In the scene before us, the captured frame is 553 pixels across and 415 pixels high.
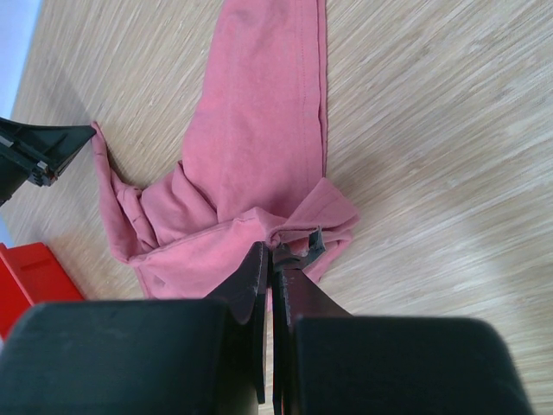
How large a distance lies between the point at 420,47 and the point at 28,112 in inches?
26.26

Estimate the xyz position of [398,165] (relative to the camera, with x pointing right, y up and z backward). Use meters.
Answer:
(0.089, 0.031, -0.249)

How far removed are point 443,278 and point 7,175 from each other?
476mm

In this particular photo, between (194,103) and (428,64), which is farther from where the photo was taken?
(194,103)

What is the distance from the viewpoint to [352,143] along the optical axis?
0.266 m

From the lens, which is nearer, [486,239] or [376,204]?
[486,239]

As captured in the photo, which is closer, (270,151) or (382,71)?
(382,71)

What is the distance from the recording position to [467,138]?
0.722 feet

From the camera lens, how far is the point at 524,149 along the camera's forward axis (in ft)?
0.669

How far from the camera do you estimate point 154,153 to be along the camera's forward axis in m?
0.414

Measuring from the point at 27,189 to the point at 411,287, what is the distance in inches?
29.55

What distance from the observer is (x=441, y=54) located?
0.714ft

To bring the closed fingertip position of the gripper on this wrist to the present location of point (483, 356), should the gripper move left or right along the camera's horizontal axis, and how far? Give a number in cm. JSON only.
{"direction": "right", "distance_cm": 2.2}

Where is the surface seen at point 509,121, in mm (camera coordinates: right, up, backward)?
(142, 52, -205)

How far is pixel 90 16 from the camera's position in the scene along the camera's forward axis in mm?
431

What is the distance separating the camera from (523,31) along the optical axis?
0.192 metres

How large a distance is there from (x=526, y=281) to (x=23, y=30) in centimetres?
73.5

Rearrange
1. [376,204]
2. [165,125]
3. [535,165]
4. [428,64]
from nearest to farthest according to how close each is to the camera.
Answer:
[535,165] → [428,64] → [376,204] → [165,125]

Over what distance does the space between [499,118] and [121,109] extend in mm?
415

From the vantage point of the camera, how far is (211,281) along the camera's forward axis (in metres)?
0.337

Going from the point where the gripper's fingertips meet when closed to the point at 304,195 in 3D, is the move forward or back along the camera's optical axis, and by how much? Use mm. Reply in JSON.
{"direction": "forward", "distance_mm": 147}

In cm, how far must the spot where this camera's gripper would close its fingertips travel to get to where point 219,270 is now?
19.0

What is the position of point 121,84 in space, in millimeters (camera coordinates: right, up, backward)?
(-197, 155, -423)

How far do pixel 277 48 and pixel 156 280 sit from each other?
308 millimetres

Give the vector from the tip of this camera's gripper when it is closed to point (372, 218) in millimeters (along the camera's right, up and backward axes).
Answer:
(79, 9, -121)

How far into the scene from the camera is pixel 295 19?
0.879 feet

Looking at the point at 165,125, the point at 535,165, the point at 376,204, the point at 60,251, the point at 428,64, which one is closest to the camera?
the point at 535,165
